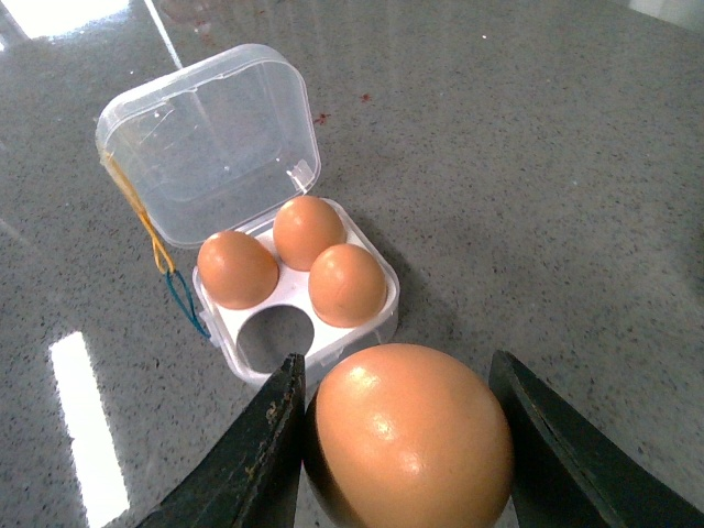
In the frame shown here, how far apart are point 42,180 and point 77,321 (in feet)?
0.613

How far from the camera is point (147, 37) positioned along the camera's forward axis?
576mm

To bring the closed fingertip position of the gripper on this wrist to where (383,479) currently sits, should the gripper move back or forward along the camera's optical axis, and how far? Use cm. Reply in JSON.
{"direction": "back", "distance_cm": 2.7}

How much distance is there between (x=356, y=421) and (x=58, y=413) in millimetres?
261

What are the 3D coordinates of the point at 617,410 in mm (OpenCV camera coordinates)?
(131, 70, 216)

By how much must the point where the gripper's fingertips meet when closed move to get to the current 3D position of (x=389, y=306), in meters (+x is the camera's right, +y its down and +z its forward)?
(0.011, -0.003, 0.130)

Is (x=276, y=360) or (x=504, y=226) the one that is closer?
(x=276, y=360)

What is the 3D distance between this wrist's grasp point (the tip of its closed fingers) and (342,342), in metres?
0.126

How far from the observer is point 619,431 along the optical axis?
8.26 inches

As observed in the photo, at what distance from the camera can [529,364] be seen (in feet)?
0.776

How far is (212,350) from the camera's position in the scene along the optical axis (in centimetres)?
27.0

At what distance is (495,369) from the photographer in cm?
9.3

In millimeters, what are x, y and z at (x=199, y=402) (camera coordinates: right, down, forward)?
(-88, 76, 251)

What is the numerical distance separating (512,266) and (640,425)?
0.356 feet

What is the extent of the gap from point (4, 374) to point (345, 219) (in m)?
0.244

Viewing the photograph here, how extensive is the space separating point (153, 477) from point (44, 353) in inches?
5.00

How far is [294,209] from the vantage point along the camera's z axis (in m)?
0.249

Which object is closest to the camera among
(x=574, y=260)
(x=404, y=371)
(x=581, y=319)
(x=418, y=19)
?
(x=404, y=371)

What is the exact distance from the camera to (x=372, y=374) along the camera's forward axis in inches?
3.32

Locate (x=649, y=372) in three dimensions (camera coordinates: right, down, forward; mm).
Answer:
(153, 53, 224)

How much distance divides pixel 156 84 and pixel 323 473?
184 mm

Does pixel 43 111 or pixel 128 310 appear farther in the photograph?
pixel 43 111

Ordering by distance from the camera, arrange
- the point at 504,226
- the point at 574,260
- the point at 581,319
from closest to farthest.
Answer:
the point at 581,319 → the point at 574,260 → the point at 504,226

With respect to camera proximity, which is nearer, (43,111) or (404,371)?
(404,371)

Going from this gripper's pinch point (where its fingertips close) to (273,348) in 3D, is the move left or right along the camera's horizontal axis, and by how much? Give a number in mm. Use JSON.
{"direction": "left", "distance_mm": 52}

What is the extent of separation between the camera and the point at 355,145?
1.212 feet

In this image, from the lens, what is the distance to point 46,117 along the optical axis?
483 millimetres
